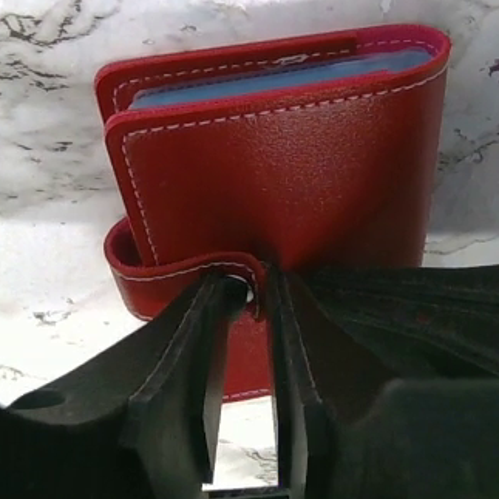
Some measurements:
Please say distance from gripper finger tip until the red card holder located at <309, 175>.
A: 0.03 m
B: 0.02 m
C: 0.01 m
Answer: A
